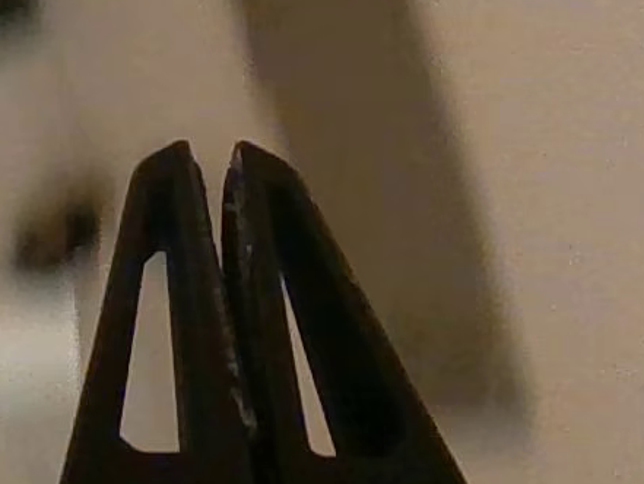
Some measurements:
viewer distance to the spot at pixel column 411, row 274 (centimeters) = 53
the spot at pixel column 491, row 275 to the spot at pixel column 530, row 15 straight line (centimeters) = 13
estimated 3D distance, the spot at pixel column 272, row 107 to the spot at pixel column 494, row 312 (centimeters) = 17
distance camera to the spot at pixel column 494, row 312 (centimeters) = 51
the spot at pixel column 3, row 309 depth (from camera) (centimeters) = 53
measured depth of the spot at pixel column 530, row 15 (centimeters) = 46
the spot at pixel column 411, row 8 camera range (centimeters) = 49
